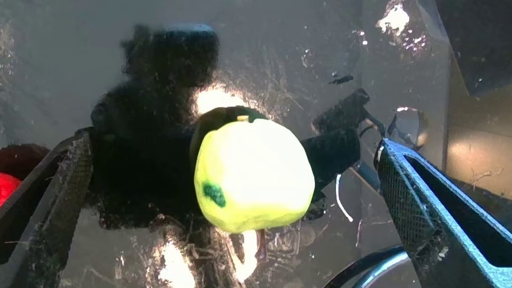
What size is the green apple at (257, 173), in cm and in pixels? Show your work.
Real size ~ 3.2 cm
Edge pixels: (194, 183), (310, 165)
Apparent size = sqrt((310 - 194)**2 + (183 - 165)**2) = 117 px
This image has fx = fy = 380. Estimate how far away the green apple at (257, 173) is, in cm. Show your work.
Distance = focal length * real size / apparent size = 380 * 3.2 / 117 = 10.4 cm
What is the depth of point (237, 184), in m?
0.098
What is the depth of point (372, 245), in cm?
14.3
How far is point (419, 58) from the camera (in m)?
0.126
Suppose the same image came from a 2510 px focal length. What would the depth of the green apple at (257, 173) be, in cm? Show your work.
Distance = focal length * real size / apparent size = 2510 * 3.2 / 117 = 68.6 cm
